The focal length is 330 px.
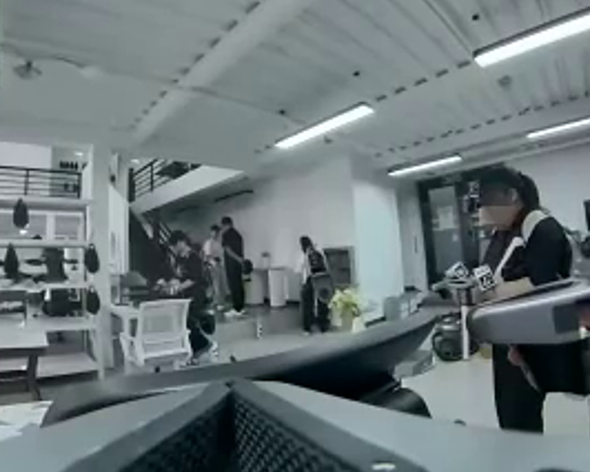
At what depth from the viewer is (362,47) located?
8.616ft

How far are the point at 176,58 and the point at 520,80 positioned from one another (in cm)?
362.6

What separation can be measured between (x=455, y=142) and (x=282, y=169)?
8.745ft

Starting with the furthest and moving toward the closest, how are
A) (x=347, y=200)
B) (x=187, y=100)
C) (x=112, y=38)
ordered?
(x=347, y=200) > (x=187, y=100) > (x=112, y=38)

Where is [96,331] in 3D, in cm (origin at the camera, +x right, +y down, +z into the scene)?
(-197.7, 102.0, 297.5)

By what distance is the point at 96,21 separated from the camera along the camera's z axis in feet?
5.813

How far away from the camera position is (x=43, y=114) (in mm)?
2837

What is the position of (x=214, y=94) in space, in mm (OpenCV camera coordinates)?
(-755, -1390, 3015)

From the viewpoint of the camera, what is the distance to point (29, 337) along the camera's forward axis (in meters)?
1.957

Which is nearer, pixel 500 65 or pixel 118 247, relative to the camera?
pixel 500 65

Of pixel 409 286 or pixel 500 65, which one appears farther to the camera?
pixel 409 286

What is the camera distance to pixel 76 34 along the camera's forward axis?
72.34 inches

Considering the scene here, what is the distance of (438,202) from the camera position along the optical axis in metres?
5.477

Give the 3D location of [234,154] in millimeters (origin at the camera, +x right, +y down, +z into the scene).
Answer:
(-857, -1185, 4666)

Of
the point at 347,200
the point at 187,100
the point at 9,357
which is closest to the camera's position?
the point at 9,357

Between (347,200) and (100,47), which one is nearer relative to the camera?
(100,47)

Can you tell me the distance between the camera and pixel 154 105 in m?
3.168

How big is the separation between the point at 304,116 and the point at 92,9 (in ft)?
8.736

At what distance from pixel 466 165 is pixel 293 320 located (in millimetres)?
3731

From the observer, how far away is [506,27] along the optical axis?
2.385 metres

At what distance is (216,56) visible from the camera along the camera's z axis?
2327 millimetres

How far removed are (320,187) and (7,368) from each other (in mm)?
4472

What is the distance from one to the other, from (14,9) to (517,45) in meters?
3.446
